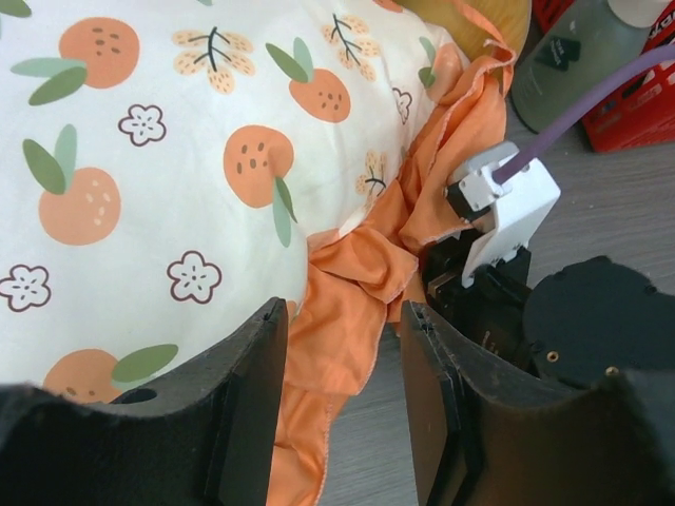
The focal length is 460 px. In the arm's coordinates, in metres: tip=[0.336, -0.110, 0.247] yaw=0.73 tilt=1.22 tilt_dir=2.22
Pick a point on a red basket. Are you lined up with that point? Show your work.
Red basket: at (667, 108)
Going straight down, the gripper lands at: (304, 355)
Offset right in the picture ≈ 0.313 m
Offset up in the picture ≈ 0.224 m
Picture right, in the arm's axes = (cos(yaw), sin(yaw)) = (cos(0.73), sin(0.73)) = (0.745, 0.667)
Picture up, in the arm's axes = (-sin(yaw), cos(yaw)) = (-0.667, 0.745)
Move = offset right × picture right + offset up × picture up = 0.313 × (0.745, 0.667) + 0.224 × (-0.667, 0.745) = (0.084, 0.376) m
New position = tip + move = (0.336, -0.110) + (0.084, 0.376) = (0.420, 0.266) m
Length of the move = √(0.084² + 0.376²) = 0.385 m
Lined up (within 0.02 m)? 0.385 ≥ 0.02, so no
